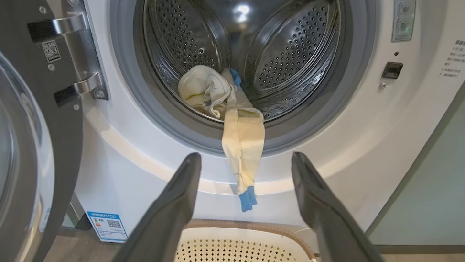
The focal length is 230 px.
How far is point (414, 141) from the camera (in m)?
0.36
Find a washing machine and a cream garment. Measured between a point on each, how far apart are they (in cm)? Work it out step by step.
Washing machine: pixel (349, 35), depth ≈ 29.6 cm
Cream garment: pixel (244, 128), depth ≈ 42.5 cm
Gap across the image ≈ 18.0 cm
Depth gap = 42.5 − 29.6 = 12.9 cm
Straight-line distance = √(gap across the image² + depth gap²) = √(18.0² + 12.9²) = 22.1 cm
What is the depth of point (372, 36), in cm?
28.5
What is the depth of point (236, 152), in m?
0.38
